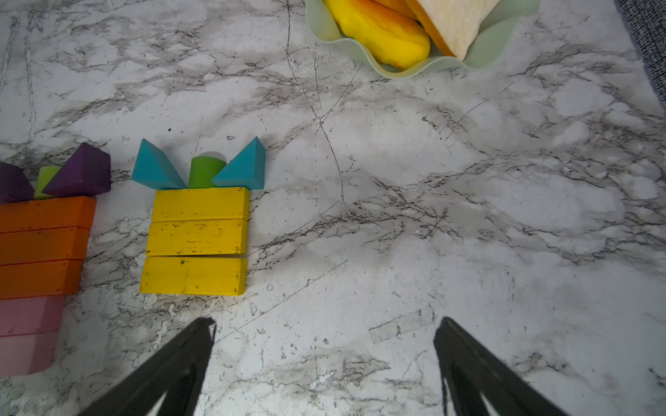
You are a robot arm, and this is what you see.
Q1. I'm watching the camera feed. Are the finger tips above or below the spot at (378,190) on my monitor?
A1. below

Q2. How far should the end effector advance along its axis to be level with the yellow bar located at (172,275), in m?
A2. 0.097 m

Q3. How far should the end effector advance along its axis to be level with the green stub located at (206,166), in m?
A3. 0.162 m

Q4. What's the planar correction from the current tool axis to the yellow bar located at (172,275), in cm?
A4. left 13.9 cm / down 6.0 cm

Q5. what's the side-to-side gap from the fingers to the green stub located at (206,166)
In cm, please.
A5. left 12.1 cm

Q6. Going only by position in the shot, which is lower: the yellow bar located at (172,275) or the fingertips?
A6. the fingertips

